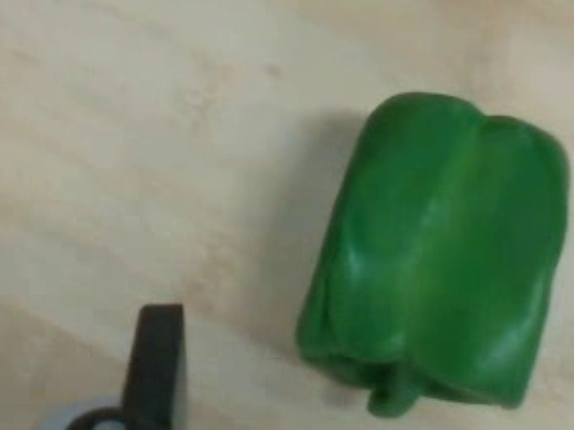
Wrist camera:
- Looking at this photo, is the surface at (514, 110) farther from the camera than the blocky green bell pepper at (435, 250)? Reply YES or NO.
= YES.
- What's the depth to the surface at (459, 425)? Use inches. Round it.
= 14
- depth of the surface at (443, 91)
Use inches. Round it.
= 15
- What distance separates the surface at (514, 110) from the surface at (384, 313)? Use inches. Round it.
= 4
- Please tell me the depth of the surface at (30, 73) as seen from the camera. Use inches. Round it.
= 15
- Is the surface at (12, 10) in front of the surface at (384, 313), as seen from the camera? Reply YES or NO.
= NO.
- I need to know if the surface at (16, 59) is closer than 7 inches to the camera. Reply YES or NO.
= NO.
- Please estimate how far the blocky green bell pepper at (435, 250) lies from the surface at (443, 91). Use inches. Round it.
= 3
